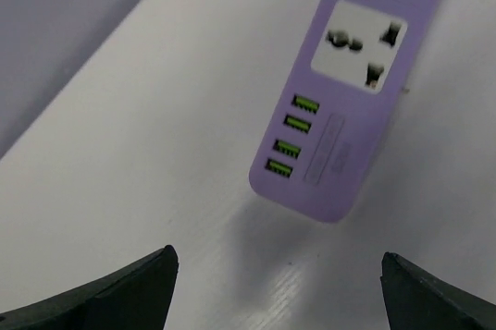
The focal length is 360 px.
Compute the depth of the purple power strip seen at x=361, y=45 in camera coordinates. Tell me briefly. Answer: The depth of the purple power strip is 0.156 meters.
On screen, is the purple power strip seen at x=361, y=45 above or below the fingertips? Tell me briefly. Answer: The purple power strip seen at x=361, y=45 appears above the fingertips in the image.
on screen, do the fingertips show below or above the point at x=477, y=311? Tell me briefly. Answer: In the photo, the fingertips are above the point at x=477, y=311.
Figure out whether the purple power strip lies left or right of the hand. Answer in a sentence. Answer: With respect to the fingers, the purple power strip is located on the right.
